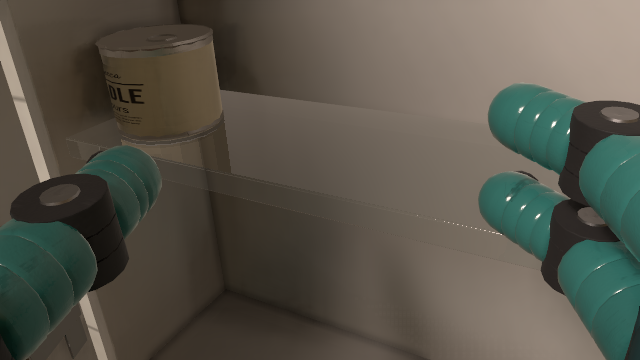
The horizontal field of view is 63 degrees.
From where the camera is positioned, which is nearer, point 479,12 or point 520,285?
point 479,12

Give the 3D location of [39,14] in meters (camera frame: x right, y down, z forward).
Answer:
(-0.144, -0.085, 0.270)

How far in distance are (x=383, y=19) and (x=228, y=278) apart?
0.263m

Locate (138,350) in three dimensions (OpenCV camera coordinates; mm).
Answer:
(-130, 122, 377)

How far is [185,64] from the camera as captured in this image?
270mm

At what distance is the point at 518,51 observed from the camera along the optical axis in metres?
0.258

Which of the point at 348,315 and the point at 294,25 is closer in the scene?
the point at 294,25

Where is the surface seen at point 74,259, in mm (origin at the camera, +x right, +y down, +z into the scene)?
(-45, 14, 96)

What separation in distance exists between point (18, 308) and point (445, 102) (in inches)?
9.57

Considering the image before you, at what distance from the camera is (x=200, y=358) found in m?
0.387

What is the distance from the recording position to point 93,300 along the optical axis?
1.120 feet

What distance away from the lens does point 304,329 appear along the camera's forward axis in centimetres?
40.8

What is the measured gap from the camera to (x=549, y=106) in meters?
0.107

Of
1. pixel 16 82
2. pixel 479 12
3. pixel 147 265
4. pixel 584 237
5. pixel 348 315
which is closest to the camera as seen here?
pixel 584 237

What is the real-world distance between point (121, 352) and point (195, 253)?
8.9 cm

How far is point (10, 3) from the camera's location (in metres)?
0.256

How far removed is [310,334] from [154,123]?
0.210 metres

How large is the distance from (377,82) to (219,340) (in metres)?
0.232

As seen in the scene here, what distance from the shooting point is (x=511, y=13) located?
253 mm

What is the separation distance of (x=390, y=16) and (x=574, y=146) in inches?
7.87

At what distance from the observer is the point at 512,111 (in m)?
0.113

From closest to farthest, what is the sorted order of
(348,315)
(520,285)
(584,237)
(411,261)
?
1. (584,237)
2. (520,285)
3. (411,261)
4. (348,315)
